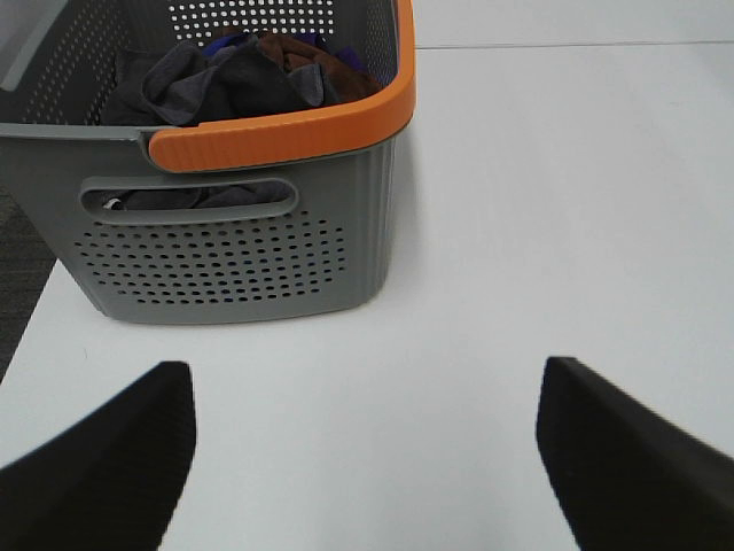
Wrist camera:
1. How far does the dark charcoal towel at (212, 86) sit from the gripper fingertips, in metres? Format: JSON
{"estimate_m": 0.332}
